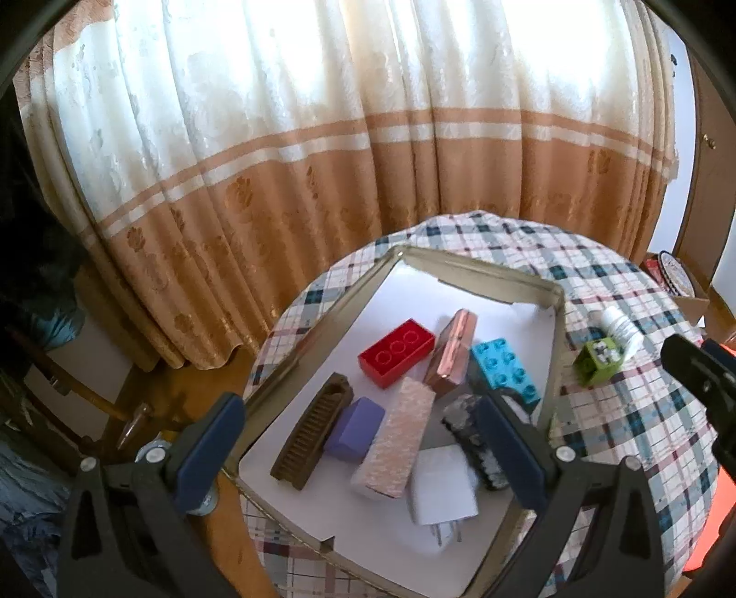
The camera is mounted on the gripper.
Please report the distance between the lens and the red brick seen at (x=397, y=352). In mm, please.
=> 231 mm.
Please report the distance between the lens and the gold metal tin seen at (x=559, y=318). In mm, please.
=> 216 mm.
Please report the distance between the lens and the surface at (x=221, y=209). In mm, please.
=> 562 mm.
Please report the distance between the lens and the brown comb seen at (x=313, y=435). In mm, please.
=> 186 mm.
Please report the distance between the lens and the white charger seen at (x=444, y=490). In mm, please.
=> 142 mm.
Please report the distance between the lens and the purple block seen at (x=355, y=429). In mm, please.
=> 167 mm.
